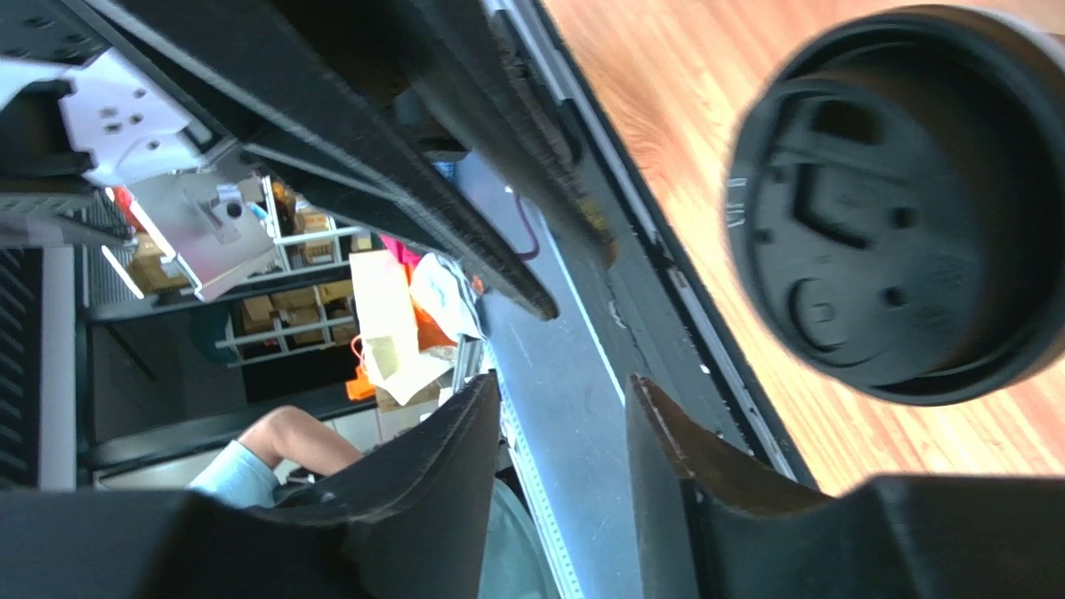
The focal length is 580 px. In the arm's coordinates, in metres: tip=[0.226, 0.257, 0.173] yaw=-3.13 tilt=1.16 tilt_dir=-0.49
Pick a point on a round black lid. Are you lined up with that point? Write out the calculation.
Round black lid: pixel (923, 228)
Where the gripper would land, going straight down: (956, 281)
Gap right in the picture ≈ 0.050 m, after correcting for the viewing angle (in raw pixels, the point is left of the landing spot)
Gap up in the picture ≈ 0.046 m
Picture right, in the arm's axes = (cos(yaw), sin(yaw)) = (cos(-3.13), sin(-3.13)) = (-1.000, -0.012)
Picture up, in the arm's axes = (-sin(yaw), cos(yaw)) = (0.012, -1.000)
Move = gap right × picture right + gap up × picture up = 0.050 × (-1.000, -0.012) + 0.046 × (0.012, -1.000) = (-0.049, -0.047) m
Target = tip + move = (0.226, 0.257) + (-0.049, -0.047) = (0.177, 0.210) m
Length of the move = √((-0.049)² + (-0.047)²) = 0.068 m
Lined up (within 0.02 m)? 0.068 ≥ 0.02, so no
